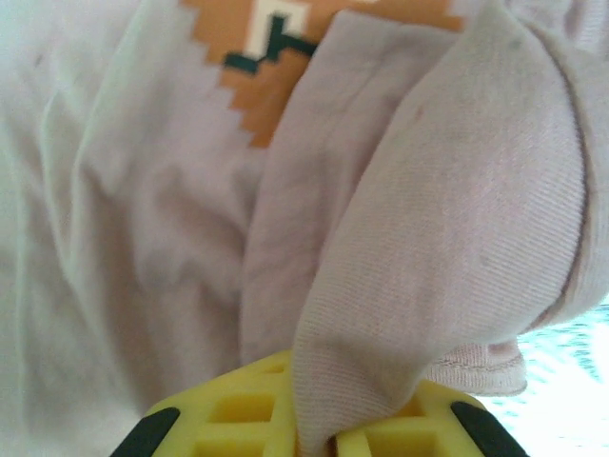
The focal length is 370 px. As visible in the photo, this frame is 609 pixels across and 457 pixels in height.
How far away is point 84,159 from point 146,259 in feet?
0.179

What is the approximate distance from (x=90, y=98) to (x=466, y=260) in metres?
0.182

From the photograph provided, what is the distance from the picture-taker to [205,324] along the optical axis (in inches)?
6.15

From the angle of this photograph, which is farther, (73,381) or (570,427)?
(73,381)

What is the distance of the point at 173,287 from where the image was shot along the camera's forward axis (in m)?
0.160

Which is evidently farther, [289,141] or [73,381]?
[73,381]

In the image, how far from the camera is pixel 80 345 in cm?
16.7

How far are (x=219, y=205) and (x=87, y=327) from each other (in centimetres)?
8.4

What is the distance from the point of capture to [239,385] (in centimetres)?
7.2

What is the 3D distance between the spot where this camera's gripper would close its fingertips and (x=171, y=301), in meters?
0.090

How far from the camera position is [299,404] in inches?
2.39

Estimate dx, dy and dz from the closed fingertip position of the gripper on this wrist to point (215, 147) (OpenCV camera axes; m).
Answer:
(-0.041, -0.069, 0.064)

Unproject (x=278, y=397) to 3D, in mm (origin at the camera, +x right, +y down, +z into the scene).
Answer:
(-5, 31, 67)

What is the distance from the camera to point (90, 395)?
6.48 inches

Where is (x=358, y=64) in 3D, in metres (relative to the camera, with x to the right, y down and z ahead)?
(0.019, -0.062, 0.139)

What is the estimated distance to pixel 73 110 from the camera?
0.173 m

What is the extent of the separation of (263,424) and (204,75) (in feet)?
0.484

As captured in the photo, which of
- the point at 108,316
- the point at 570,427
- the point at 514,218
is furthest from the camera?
the point at 108,316

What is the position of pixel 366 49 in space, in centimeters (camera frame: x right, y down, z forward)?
(2.2, -6.8, 13.9)

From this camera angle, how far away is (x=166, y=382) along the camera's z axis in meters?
0.159

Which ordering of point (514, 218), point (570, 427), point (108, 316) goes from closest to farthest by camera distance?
1. point (514, 218)
2. point (570, 427)
3. point (108, 316)

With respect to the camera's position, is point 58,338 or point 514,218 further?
point 58,338

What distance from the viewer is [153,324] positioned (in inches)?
6.38

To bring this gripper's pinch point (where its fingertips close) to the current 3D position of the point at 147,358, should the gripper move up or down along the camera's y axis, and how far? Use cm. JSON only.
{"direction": "down", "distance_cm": 2.2}

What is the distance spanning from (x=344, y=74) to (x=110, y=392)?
16.7 centimetres

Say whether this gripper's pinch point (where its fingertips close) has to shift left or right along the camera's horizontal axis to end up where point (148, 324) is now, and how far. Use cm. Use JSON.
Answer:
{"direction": "left", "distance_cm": 7.2}

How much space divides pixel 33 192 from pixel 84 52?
0.231ft
